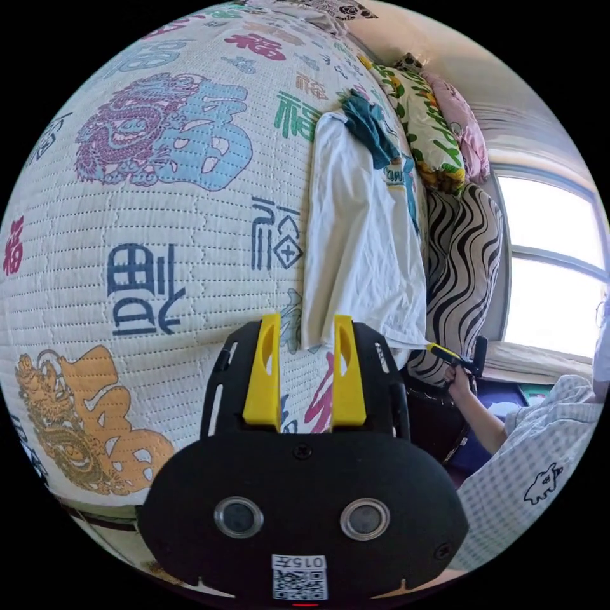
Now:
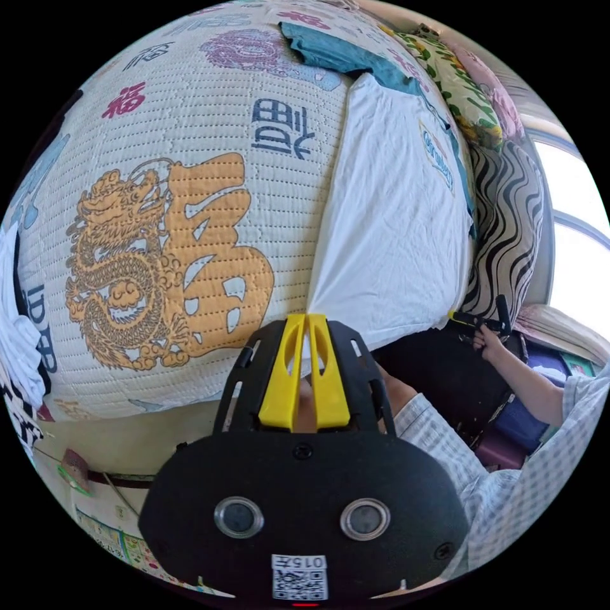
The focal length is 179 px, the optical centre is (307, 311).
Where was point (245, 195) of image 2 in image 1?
[124, 390]
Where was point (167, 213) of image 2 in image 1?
[74, 404]
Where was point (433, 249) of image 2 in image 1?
hidden
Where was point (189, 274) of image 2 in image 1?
[108, 447]
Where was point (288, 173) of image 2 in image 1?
[157, 358]
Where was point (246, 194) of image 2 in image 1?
[124, 390]
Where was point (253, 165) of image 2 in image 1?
[121, 357]
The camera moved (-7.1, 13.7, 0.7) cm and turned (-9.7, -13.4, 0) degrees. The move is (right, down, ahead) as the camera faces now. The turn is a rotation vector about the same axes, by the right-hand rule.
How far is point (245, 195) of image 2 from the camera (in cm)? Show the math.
In image 1: (124, 390)
Lens distortion: too large to triangulate
Depth by eye ≈ 11.9 cm
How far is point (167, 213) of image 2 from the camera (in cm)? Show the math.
In image 1: (74, 404)
Lens distortion: too large to triangulate
Depth by eye ≈ 9.5 cm
